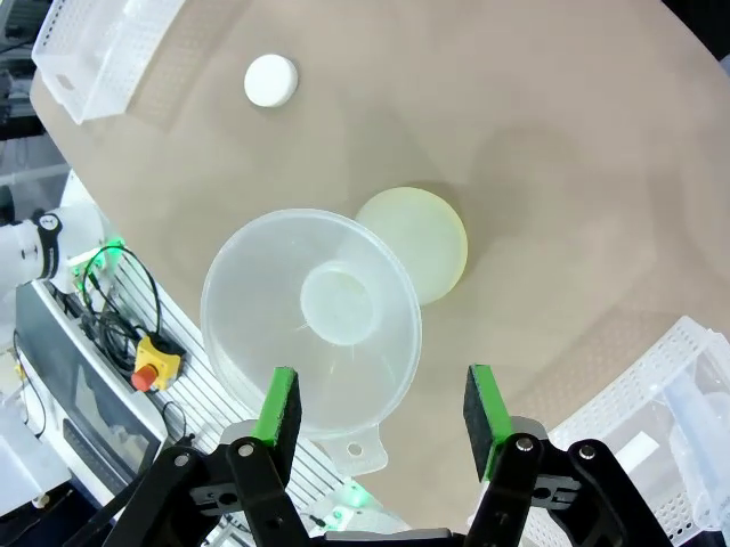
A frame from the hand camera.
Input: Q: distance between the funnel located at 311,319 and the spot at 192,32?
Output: 37.8 cm
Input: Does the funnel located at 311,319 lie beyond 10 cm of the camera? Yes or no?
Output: yes
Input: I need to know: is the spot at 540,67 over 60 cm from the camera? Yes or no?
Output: no
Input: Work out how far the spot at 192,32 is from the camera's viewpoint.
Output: 37.7 cm
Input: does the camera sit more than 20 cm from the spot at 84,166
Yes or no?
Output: yes
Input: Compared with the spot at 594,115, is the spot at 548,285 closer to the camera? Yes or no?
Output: no
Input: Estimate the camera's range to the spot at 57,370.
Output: 83.3 cm
